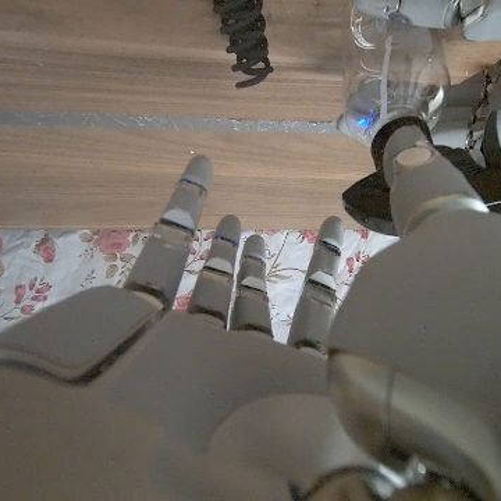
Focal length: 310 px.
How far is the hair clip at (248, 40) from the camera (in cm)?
22.0
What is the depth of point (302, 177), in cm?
44.3
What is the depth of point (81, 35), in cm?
24.6
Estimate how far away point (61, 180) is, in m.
0.409
